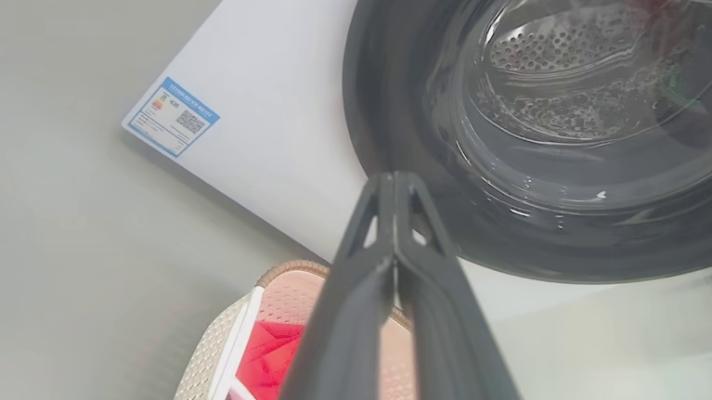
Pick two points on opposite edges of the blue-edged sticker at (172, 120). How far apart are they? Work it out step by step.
Real span ≈ 6.5 cm
Endpoints: (147, 100), (195, 138)
Span in the image = sqrt((195 - 147)^2 + (138 - 100)^2) = 61 px
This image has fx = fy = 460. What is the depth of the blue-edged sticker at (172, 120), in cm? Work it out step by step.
Depth = focal length * real span / span in the image = 460 * 6.5 / 61 = 49.0 cm
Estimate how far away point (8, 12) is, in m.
0.520
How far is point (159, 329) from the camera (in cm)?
48.6
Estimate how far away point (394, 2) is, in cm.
36.4
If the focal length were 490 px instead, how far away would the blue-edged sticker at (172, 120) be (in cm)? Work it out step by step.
Depth = focal length * real span / span in the image = 490 * 6.5 / 61 = 52.2 cm
